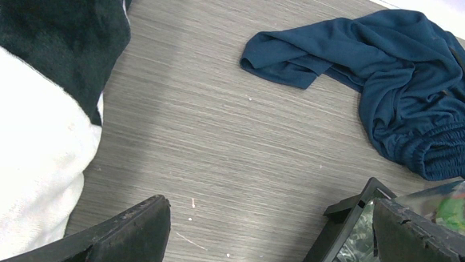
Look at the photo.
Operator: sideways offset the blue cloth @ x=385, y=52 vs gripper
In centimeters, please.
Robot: 15.1 cm right to line up with the blue cloth @ x=385, y=52.
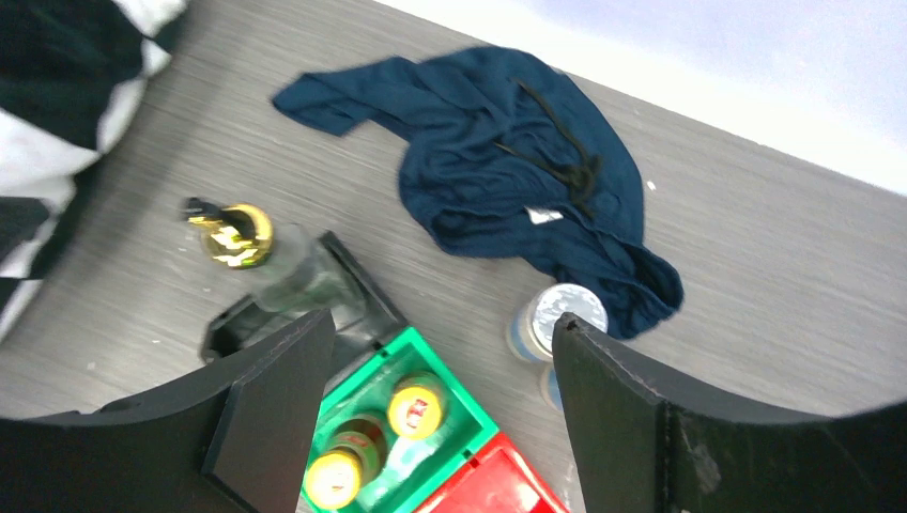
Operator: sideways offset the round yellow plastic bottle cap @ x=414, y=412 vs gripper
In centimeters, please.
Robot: 1.8 cm left to line up with the round yellow plastic bottle cap @ x=414, y=412.
